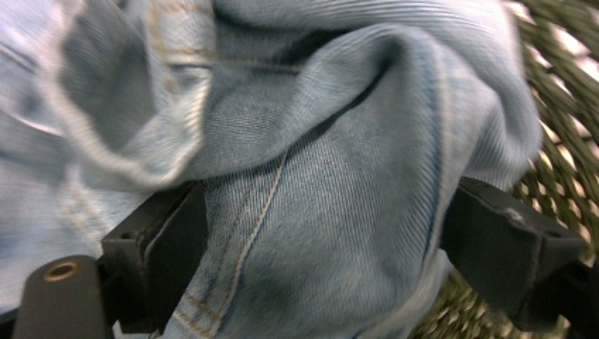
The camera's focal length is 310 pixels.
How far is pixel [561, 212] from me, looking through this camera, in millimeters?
175 mm
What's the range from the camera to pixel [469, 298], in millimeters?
174 mm
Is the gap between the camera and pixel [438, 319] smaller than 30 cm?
yes
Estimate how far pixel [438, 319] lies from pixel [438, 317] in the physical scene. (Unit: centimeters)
0.2 cm
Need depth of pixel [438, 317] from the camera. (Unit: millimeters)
173 mm
